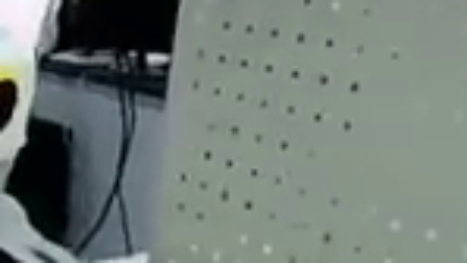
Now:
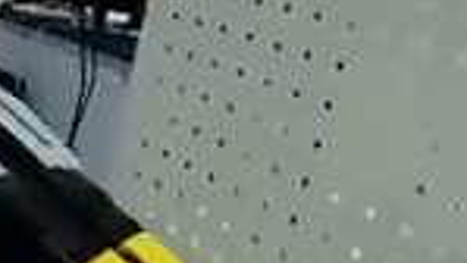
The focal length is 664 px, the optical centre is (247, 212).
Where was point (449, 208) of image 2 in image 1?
out of view
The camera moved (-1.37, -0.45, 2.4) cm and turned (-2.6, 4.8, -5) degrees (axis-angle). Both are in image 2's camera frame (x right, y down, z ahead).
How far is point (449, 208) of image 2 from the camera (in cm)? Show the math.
Same point in image 1: out of view, so can't triangulate
Depth ≈ 35.5 cm
